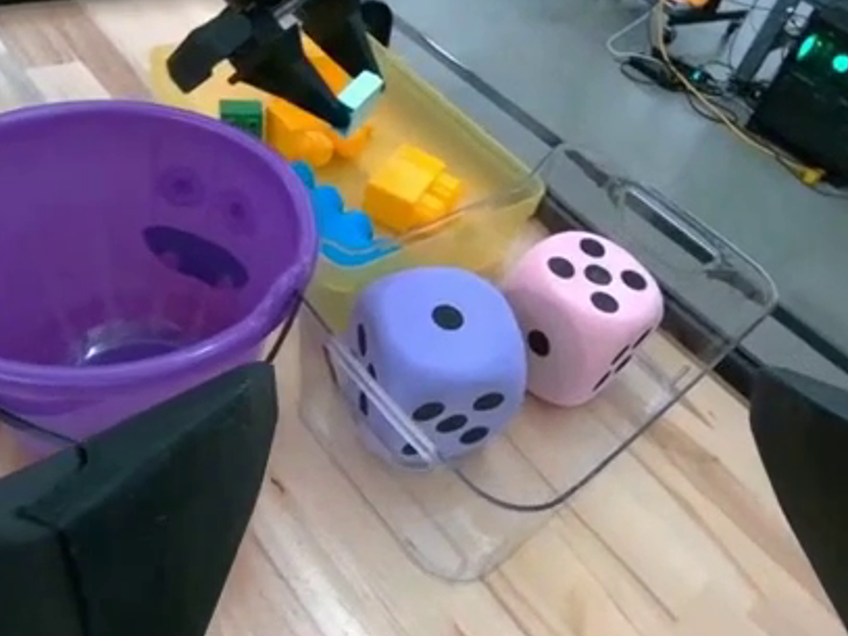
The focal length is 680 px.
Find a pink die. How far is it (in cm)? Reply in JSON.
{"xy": [582, 290], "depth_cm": 39.1}
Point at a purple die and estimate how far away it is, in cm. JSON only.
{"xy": [434, 336], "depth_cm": 33.9}
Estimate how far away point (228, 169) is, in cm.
33.9
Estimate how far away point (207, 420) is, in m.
0.08
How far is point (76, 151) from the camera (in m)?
0.32
